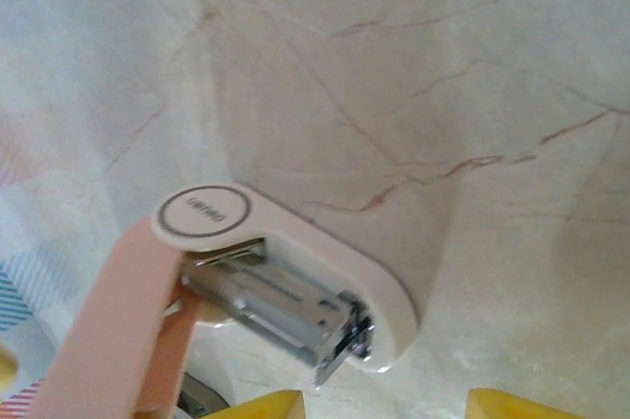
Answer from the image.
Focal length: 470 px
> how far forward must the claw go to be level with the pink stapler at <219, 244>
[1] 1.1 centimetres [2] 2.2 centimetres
2
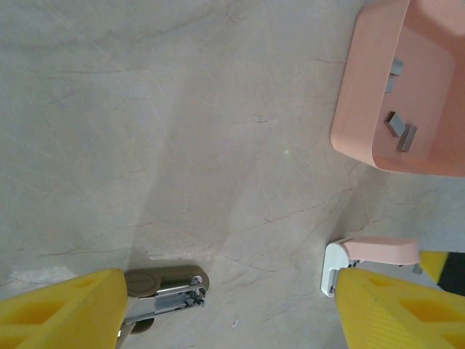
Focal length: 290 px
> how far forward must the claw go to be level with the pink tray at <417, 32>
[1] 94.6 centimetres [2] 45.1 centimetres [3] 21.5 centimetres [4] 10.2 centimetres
3
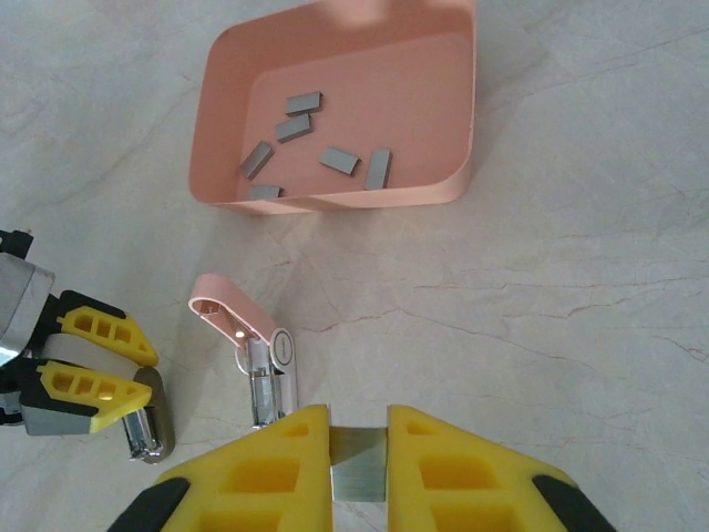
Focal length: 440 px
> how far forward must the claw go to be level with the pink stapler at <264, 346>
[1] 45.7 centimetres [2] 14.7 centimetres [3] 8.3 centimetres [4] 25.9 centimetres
2
